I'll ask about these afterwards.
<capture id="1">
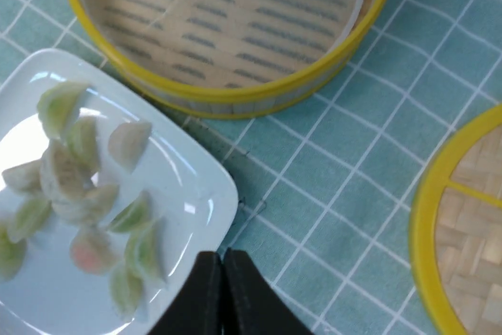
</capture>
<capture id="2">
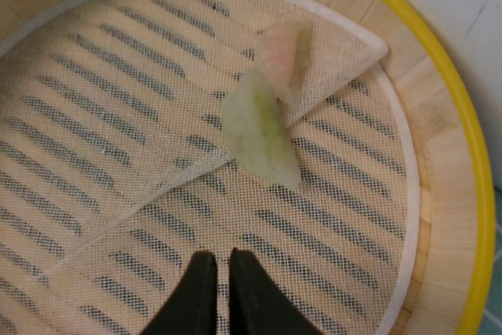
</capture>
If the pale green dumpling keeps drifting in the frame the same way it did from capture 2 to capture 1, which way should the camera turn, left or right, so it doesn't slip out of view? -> left
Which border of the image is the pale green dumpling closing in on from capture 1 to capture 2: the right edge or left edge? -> right edge
